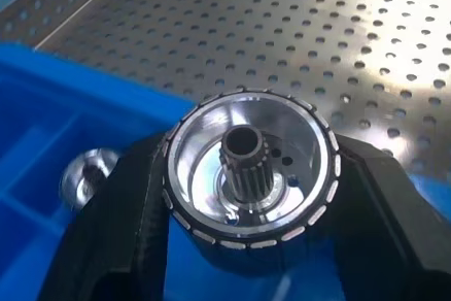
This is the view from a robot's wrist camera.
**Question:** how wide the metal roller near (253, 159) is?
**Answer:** 3.6cm

